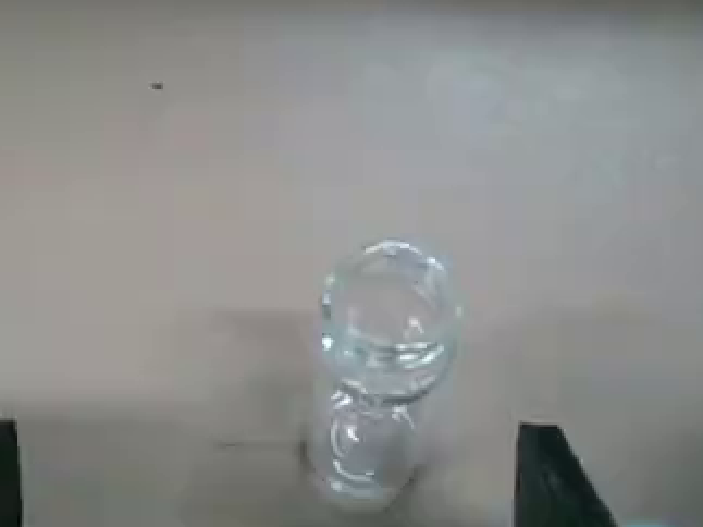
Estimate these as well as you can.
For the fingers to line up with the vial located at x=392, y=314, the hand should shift 2.3 centimetres right.
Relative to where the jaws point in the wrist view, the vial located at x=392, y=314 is 1.9 centimetres up.
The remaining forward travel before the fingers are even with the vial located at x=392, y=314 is 1.3 centimetres.
